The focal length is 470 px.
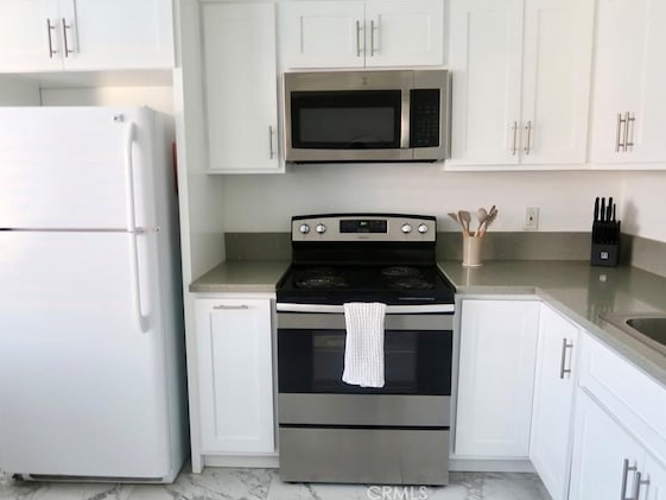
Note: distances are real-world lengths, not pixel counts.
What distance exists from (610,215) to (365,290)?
1.39m

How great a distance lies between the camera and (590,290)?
193 cm

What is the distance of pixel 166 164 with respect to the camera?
205cm

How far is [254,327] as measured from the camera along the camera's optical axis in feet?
6.78

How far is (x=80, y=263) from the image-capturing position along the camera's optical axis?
189cm

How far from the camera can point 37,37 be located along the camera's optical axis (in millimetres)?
1996

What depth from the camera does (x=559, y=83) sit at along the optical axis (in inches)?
85.6

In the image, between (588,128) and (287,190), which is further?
(287,190)

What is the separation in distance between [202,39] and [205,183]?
660 millimetres

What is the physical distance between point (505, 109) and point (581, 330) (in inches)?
43.0

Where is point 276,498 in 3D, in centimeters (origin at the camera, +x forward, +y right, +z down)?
(205, -25, 107)

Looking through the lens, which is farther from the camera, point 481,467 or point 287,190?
point 287,190

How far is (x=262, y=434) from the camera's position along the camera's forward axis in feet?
7.06

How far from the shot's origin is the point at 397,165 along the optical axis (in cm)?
255

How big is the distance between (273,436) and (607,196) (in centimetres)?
209

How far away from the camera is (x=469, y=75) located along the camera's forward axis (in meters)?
2.18

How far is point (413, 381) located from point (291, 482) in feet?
2.39

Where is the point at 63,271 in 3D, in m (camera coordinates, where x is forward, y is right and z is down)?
(1.90, -1.08, 0.09)

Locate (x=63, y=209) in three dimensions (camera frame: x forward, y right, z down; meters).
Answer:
(1.86, -1.06, -0.16)

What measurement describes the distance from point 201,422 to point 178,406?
13cm
